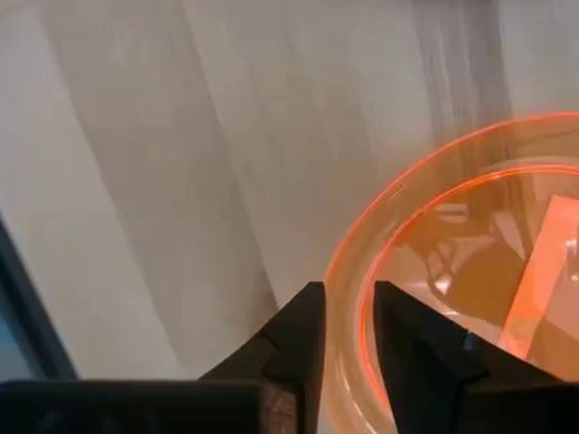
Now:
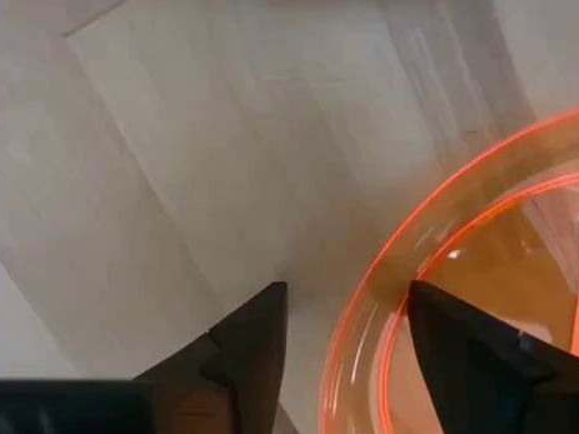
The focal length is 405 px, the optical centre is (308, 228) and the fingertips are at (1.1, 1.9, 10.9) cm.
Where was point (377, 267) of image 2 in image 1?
[369, 213]
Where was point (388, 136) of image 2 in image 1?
[400, 107]
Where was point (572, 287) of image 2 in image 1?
[522, 256]
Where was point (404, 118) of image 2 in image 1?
[414, 94]
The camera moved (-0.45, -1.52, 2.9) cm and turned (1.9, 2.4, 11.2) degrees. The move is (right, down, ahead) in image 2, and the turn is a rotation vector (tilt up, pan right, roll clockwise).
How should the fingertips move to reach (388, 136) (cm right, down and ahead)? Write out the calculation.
Same point in image 1: (400, 107)
Lens distortion: small
With the camera's turn undone = (400, 107) rotated by (-1.9, -2.4, -11.2) degrees = (358, 109)
Parallax in x = 358 - 388 = -30 px
Pixels from centre = 358 - 308 = 50 px
Depth = (focal length × move right - pixels from centre × move ahead) / parallax = (405 × (-0.45) - 50 × 2.9) / (-30) = (-182.25 - 145) / (-30) = -327.25 / (-30) = 10.9 cm
Right of the camera = (x - centre x) × depth / focal length = (388 - 308) × 10.9 / 405 = 2.2 cm
Down from the camera = (y - centre y) × depth / focal length = (136 - 228) × 10.9 / 405 = -2.5 cm
Offset = (right, down, depth) - fingertips = (2.2, -2.5, 10.9) - (1.1, 1.9, 10.9) = (1.1, -4.4, 0.0) cm
Is that point where the fingertips would close? no
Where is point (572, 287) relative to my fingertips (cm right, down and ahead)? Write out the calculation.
Same point in image 1: (522, 256)
Lens distortion: small
With the camera's turn undone = (522, 256) rotated by (-1.9, -2.4, -11.2) degrees = (504, 229)
Parallax in x = 504 - 572 = -68 px
Pixels from centre = 504 - 308 = 196 px
Depth = (focal length × move right - pixels from centre × move ahead) / parallax = (405 × (-0.45) - 196 × 2.9) / (-68) = (-182.25 - 568.4) / (-68) = -750.65 / (-68) = 11.0 cm
Right of the camera = (x - centre x) × depth / focal length = (572 - 308) × 11.0 / 405 = 7.2 cm
Down from the camera = (y - centre y) × depth / focal length = (287 - 228) × 11.0 / 405 = 1.6 cm
Offset = (right, down, depth) - fingertips = (7.2, 1.6, 11.0) - (1.1, 1.9, 10.9) = (6.1, -0.3, 0.1) cm
Is that point where the fingertips would close? no
